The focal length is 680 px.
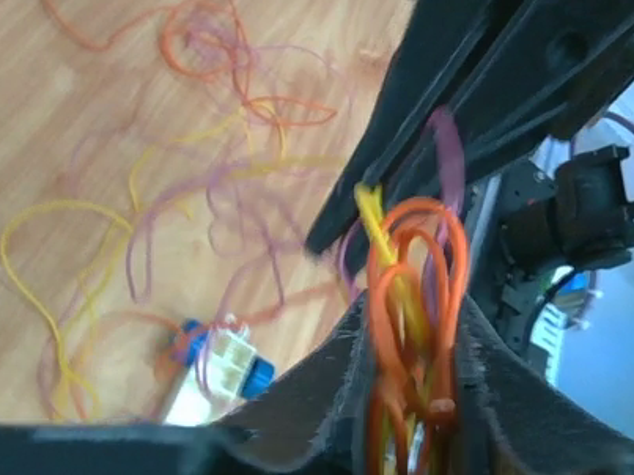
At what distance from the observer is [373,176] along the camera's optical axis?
16.6 cm

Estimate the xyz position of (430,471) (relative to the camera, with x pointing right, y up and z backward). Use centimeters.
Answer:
(2.0, -4.0, -11.6)

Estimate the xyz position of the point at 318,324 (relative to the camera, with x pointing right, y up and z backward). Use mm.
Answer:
(3, -62, -494)

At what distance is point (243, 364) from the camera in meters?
0.430

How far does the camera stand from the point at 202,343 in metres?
0.420

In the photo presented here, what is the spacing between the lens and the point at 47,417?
0.390 meters

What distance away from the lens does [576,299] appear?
2.088 feet

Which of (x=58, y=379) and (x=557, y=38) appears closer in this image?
(x=557, y=38)

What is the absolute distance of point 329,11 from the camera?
23.31 inches

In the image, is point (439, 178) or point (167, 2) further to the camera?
point (167, 2)

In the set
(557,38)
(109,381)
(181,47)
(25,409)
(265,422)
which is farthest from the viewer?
(181,47)

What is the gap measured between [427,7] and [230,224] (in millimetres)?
341

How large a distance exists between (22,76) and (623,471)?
1.511 ft

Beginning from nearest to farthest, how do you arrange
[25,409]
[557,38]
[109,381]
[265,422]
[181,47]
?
[265,422], [557,38], [25,409], [109,381], [181,47]

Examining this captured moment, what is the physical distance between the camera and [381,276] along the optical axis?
135 millimetres

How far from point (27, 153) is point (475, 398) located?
1.292 ft

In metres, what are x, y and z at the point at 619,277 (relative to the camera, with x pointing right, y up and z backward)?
(0.327, -0.044, -0.700)

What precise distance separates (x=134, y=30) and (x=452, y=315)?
1.383ft

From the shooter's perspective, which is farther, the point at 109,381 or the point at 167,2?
the point at 167,2

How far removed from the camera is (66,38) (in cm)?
45.9

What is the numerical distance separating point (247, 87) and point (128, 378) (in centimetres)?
22.8

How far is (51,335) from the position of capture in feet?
1.321

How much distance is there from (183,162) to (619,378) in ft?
1.540
